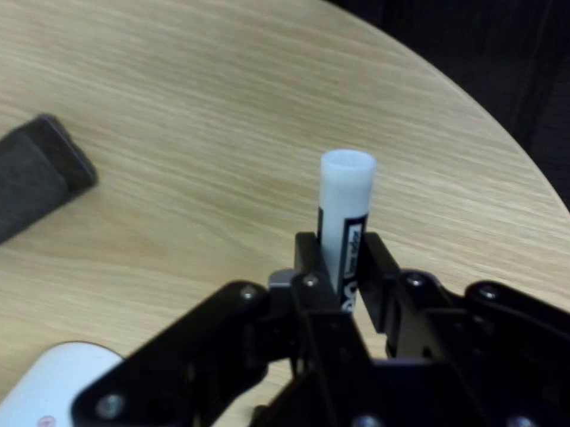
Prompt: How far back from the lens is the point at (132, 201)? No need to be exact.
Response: 269 millimeters

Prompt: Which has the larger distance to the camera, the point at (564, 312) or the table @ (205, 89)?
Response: the table @ (205, 89)

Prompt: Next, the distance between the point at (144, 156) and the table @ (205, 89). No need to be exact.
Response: 56 millimeters

